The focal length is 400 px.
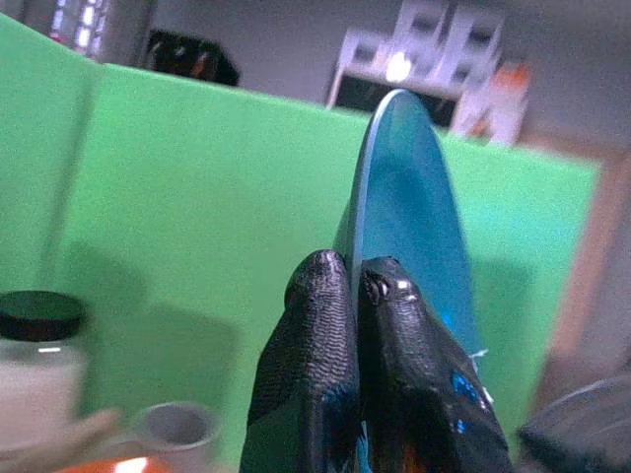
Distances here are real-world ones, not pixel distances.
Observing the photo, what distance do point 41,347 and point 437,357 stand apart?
0.509 meters

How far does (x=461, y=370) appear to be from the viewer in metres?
0.064

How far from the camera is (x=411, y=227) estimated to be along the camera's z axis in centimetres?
21.8

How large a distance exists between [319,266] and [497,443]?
0.042m

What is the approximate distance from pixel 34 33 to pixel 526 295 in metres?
0.671

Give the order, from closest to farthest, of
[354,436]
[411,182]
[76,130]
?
[354,436]
[411,182]
[76,130]

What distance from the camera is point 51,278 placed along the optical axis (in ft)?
1.747

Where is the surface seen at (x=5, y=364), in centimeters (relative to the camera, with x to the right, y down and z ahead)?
(-33.5, 13.4, 42.6)

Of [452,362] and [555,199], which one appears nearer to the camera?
[452,362]

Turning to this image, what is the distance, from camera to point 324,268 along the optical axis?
7.9 cm

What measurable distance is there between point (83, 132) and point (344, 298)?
591 millimetres

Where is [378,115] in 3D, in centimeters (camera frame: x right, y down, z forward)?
(1.9, -3.9, 12.6)

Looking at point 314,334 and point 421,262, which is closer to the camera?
point 314,334

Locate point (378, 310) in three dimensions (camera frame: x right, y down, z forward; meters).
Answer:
(0.011, 0.013, 0.072)

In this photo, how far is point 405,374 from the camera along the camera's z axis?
0.060 m

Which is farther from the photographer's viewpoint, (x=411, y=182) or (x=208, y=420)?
(x=208, y=420)

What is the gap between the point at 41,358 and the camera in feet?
1.453

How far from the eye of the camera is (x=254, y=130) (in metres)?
0.515

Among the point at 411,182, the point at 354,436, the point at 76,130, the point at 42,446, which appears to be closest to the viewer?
the point at 354,436

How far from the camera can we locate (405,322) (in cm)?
6.8

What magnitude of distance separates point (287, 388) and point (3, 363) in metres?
0.505

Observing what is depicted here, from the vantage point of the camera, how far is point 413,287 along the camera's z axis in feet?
0.255

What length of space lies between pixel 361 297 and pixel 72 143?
1.943 feet
